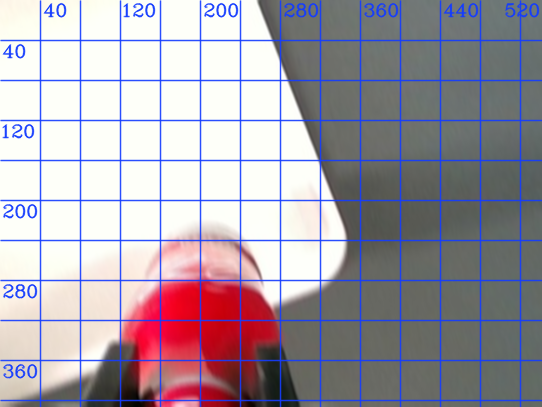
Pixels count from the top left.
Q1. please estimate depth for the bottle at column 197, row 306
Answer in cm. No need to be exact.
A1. About 17 cm.

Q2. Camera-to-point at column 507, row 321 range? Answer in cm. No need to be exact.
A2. It's roughly 44 cm from the lens.

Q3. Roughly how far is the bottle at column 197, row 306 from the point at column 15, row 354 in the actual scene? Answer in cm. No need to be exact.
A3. About 29 cm apart.

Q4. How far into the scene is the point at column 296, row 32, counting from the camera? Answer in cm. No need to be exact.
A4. Roughly 38 cm from the viewpoint.

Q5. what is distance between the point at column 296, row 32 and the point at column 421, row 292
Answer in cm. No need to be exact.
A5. 19 cm or so.

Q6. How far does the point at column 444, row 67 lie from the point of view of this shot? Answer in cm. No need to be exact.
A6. Somewhere near 39 cm.

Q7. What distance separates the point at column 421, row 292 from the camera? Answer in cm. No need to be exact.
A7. It's 43 cm away.

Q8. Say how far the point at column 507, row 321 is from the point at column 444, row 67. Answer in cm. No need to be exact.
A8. Roughly 17 cm.

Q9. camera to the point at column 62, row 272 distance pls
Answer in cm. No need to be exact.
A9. The point at column 62, row 272 sits about 40 cm away.

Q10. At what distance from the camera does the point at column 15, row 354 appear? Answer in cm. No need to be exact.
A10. Roughly 42 cm from the viewpoint.

